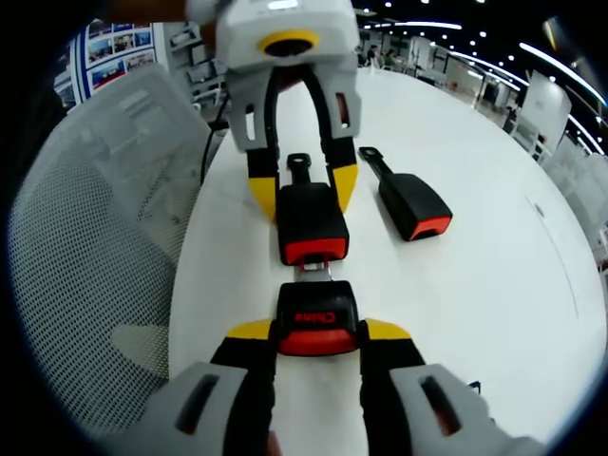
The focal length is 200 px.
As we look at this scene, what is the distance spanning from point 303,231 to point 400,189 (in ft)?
0.33

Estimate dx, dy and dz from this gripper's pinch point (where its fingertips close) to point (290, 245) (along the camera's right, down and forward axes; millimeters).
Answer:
(-18, -52, 11)

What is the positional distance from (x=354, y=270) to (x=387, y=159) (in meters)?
0.18

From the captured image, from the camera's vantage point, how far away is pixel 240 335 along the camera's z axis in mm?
83

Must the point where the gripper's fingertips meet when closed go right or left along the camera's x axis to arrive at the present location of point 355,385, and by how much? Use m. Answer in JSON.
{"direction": "right", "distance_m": 0.026}

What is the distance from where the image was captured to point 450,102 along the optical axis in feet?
2.17

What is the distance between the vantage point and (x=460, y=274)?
14.7cm

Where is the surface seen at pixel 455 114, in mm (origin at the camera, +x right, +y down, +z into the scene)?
(535, -431, 497)

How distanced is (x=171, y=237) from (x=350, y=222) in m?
0.19

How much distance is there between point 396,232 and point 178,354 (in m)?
0.22

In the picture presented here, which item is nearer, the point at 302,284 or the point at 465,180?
the point at 302,284

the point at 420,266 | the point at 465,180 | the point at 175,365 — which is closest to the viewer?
the point at 175,365

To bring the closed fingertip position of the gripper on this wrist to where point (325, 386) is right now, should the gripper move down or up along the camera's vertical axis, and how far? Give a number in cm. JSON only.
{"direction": "down", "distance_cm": 3.8}

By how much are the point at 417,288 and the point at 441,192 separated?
0.14 m

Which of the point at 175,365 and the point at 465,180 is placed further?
the point at 465,180

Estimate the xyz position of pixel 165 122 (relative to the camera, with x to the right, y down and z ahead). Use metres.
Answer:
(-0.199, -0.151, 0.192)

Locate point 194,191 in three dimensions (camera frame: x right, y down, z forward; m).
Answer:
(-0.150, -0.052, 0.226)

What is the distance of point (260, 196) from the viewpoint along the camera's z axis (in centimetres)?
16.0

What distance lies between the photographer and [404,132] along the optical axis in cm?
31.7

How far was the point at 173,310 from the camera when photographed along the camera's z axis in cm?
12.8

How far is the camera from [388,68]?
3.55 meters

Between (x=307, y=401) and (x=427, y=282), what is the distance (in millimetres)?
131

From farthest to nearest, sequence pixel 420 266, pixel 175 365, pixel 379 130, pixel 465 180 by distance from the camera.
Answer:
pixel 379 130 → pixel 465 180 → pixel 420 266 → pixel 175 365

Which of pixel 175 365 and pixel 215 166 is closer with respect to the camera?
pixel 175 365

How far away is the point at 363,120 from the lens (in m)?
0.34

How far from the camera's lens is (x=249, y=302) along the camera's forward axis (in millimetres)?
137

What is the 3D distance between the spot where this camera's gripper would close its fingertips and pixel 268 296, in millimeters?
40
